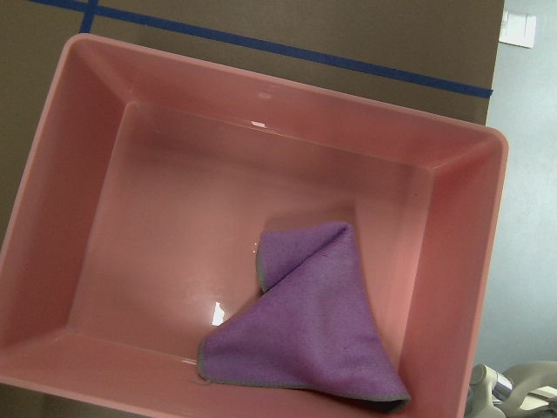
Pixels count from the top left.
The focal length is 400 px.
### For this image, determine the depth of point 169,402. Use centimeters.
27.7

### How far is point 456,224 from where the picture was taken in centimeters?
32.9

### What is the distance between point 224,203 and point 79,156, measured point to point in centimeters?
12.6

